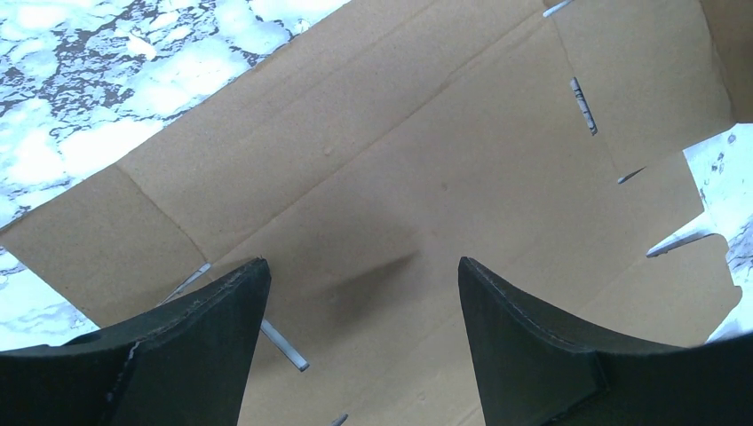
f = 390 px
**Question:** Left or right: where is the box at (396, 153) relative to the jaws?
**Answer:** right

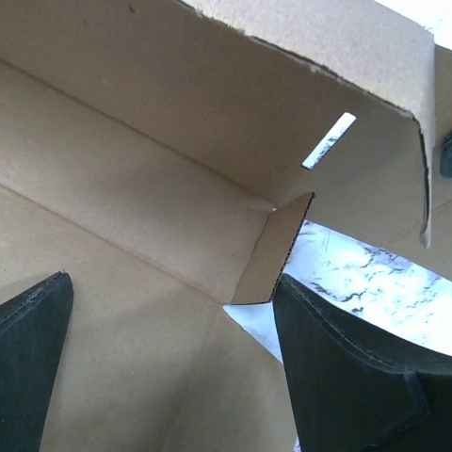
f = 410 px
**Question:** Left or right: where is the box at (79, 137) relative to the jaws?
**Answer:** left

